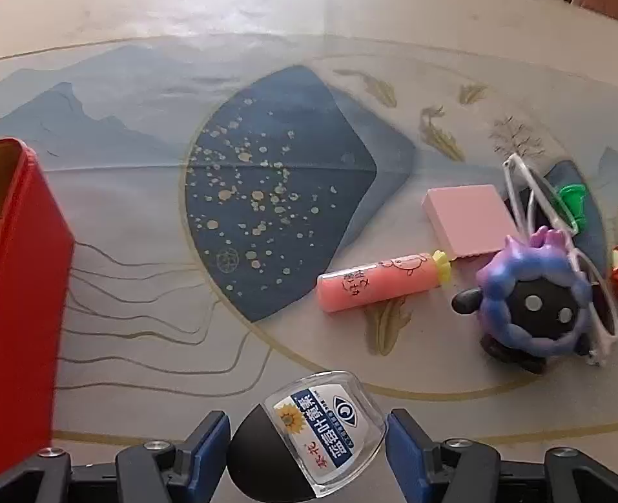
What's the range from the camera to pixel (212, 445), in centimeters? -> 11.9 cm
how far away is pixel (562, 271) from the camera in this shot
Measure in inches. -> 6.9 in
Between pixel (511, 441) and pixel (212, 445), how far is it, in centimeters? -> 13.0 cm
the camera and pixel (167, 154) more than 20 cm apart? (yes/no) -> yes
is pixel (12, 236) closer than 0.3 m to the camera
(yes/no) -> yes
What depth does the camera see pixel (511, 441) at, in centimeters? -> 18.0 cm
